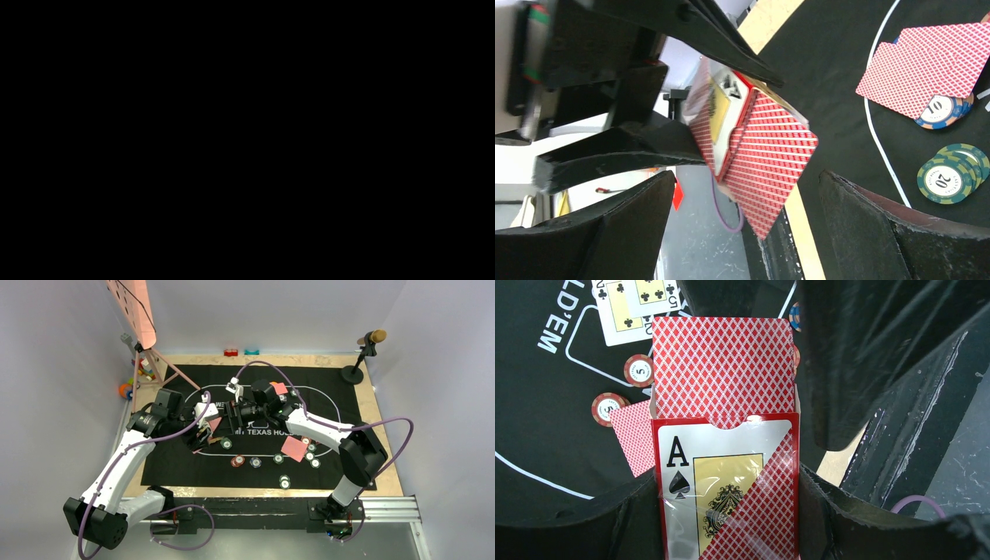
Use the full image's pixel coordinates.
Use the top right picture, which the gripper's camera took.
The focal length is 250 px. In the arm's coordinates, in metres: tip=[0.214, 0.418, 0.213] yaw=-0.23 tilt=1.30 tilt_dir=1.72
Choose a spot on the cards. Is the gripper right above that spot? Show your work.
Cards: pixel (769, 156)
Where the gripper would land: (743, 188)
Offset right in the picture ≈ 0.030 m
Offset up in the picture ≈ 0.011 m
Picture right, in the arm's axes = (cos(yaw), sin(yaw)) = (cos(-0.23), sin(-0.23)) = (0.974, -0.228)
Picture up, in the arm's axes = (-sin(yaw), cos(yaw)) = (0.228, 0.974)
Move = offset right × picture right + offset up × picture up = 0.030 × (0.974, -0.228) + 0.011 × (0.228, 0.974) = (0.032, 0.004) m
Goal = tip + move = (0.214, 0.418) + (0.032, 0.004) = (0.246, 0.422) m
Length of the move = √(0.032² + 0.004²) = 0.032 m
Lined up (within 0.02 m)? 0.032 ≥ 0.02, so no
